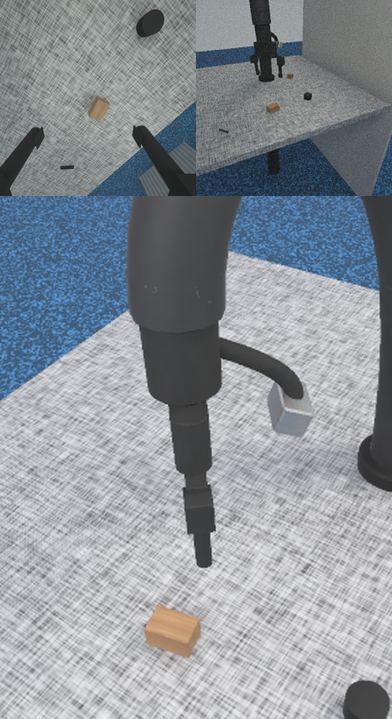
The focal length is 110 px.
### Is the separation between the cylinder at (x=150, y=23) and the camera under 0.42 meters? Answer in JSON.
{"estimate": true}

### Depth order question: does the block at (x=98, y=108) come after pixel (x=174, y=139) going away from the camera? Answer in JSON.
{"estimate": false}

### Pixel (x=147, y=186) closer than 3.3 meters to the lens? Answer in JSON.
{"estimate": true}

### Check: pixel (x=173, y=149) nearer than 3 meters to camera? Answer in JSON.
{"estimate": true}

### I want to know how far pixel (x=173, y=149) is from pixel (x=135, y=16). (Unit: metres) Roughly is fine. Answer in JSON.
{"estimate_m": 1.6}

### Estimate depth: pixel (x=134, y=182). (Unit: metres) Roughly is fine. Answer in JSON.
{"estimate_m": 1.5}

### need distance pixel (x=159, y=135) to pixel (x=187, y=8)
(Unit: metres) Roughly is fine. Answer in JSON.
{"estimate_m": 1.3}

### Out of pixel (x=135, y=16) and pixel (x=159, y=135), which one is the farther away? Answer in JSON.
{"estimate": "pixel (x=159, y=135)"}

